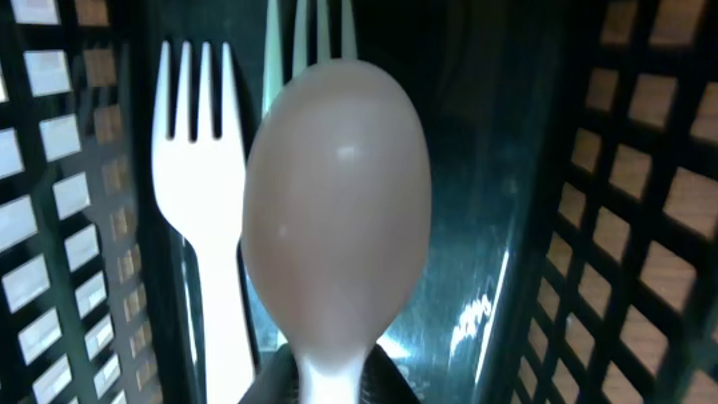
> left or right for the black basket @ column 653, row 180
right
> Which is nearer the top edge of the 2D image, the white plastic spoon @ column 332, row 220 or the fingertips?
the white plastic spoon @ column 332, row 220
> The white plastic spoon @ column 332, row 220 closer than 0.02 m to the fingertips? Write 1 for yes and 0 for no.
0
